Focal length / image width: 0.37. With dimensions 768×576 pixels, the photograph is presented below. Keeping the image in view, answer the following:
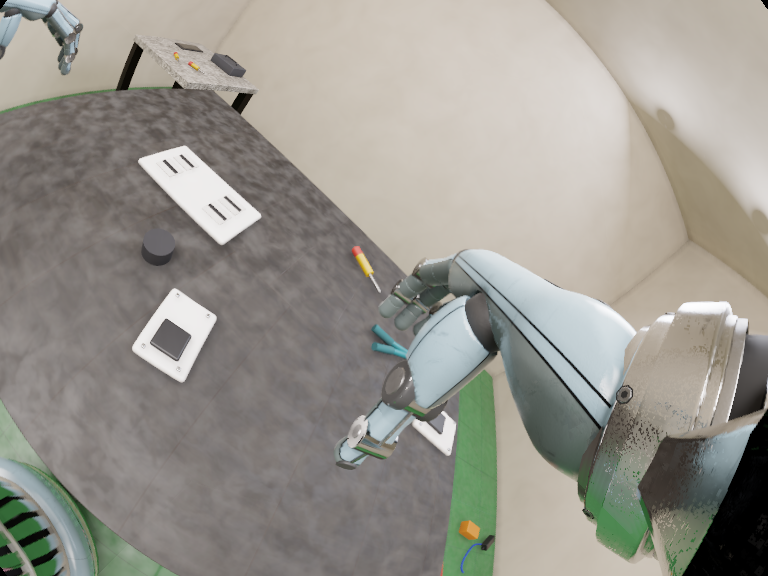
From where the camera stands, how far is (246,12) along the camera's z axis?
158.1 cm

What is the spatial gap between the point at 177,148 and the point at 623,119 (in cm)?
281.5

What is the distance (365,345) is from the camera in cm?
64.4

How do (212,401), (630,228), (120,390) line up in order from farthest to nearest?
(630,228), (212,401), (120,390)

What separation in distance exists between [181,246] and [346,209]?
2.080 meters

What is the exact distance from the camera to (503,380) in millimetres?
2786

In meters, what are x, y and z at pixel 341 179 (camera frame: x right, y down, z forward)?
(-0.361, -0.921, 2.290)

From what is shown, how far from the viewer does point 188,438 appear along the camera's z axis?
0.274m

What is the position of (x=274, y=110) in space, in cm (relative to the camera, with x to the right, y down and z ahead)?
(-97.6, -158.1, 207.9)

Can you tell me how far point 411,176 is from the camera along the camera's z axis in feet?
7.081

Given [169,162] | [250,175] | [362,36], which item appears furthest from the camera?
[362,36]

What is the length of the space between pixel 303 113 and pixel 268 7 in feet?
4.089

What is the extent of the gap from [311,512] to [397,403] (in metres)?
0.371

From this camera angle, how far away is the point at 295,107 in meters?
2.040

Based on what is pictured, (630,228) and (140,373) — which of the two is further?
(630,228)

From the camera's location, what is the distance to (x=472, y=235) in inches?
89.70

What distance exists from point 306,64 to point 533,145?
1.965 m

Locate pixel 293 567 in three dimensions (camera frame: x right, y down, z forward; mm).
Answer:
(-124, 382, 243)

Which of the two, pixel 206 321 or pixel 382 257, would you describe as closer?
pixel 206 321

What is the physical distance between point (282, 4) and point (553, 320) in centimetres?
308.1

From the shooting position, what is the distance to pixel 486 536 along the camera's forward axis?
1.399m

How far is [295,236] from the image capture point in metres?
0.689

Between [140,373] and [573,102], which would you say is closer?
[140,373]
